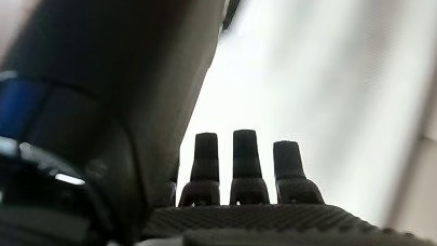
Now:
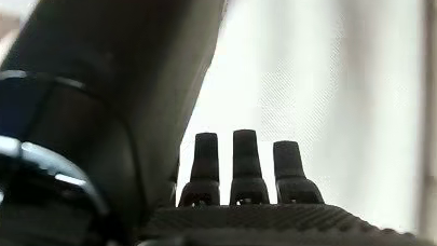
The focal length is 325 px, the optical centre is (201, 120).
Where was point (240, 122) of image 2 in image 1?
[262, 55]
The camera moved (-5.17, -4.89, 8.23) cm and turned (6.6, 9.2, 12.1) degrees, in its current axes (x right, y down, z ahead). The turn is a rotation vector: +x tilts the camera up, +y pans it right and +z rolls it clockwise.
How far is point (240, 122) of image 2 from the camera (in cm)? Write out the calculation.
Match in image 1: (262, 55)
Lens distortion: small
Corrected for the turn = (262, 55) rotated by (-6.6, -9.2, -12.1) degrees = (198, 88)
Shift in x = 198 − 240 = -42 px
Pixels from centre = 198 − 201 = -3 px
Depth = (focal length × move right − pixels from centre × move ahead) ÷ shift = (325 × (-5.17) − (-3) × 8.23) ÷ (-42) = (-1680.25 − (-24.69)) ÷ (-42) = -1655.56 ÷ (-42) = 39.4 cm
